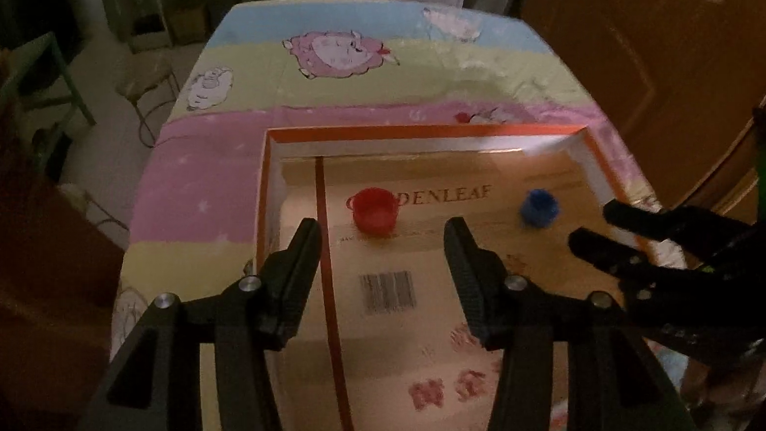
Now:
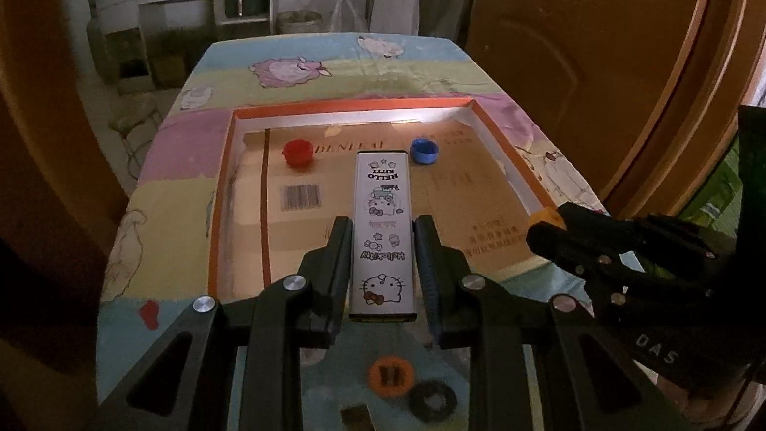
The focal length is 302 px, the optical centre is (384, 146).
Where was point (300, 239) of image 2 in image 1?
[392, 364]
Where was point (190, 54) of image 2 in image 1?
[210, 10]
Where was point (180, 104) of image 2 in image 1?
[187, 97]
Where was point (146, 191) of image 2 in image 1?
[141, 260]
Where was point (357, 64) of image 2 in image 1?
[431, 49]
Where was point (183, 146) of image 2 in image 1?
[190, 179]
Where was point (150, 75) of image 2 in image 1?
[166, 31]
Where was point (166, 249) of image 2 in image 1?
hidden
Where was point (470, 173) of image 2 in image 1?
hidden
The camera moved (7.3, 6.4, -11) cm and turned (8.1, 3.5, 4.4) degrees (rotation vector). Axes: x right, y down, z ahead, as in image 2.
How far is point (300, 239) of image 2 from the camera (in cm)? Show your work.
Same point in image 1: (392, 364)
Lens distortion: too large to triangulate
Depth by eye ≈ 23.1 cm
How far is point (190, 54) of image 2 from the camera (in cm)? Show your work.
Same point in image 1: (210, 10)
Lens distortion: too large to triangulate
Depth by eye ≈ 151.6 cm
